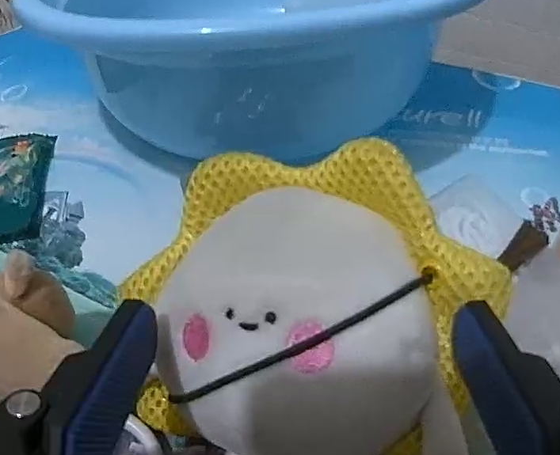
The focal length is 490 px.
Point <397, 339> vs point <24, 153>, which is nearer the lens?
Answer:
Point <397, 339> is nearer the lens.
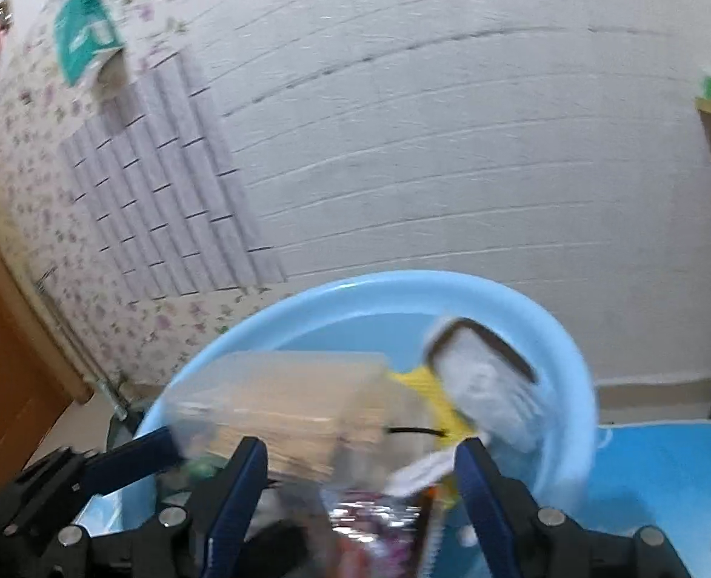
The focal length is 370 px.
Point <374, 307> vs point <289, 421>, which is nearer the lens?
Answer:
Point <289, 421> is nearer the lens.
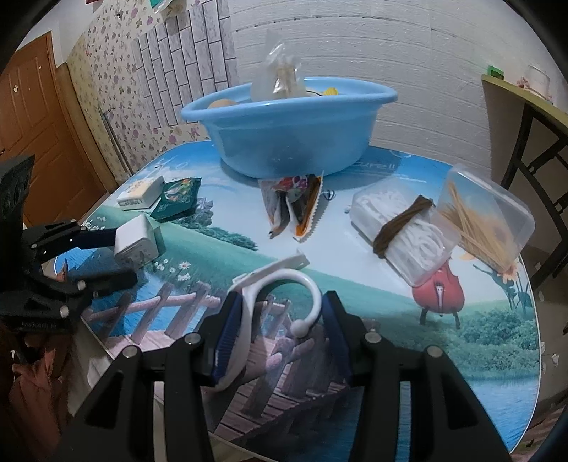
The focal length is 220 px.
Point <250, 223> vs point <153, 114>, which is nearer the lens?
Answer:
Point <250, 223> is nearer the lens.
